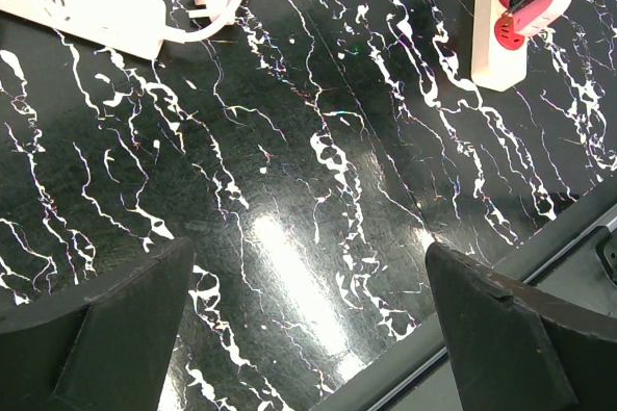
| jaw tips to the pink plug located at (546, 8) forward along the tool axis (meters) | 0.27 |
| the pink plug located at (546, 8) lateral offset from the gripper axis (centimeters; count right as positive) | +20 |
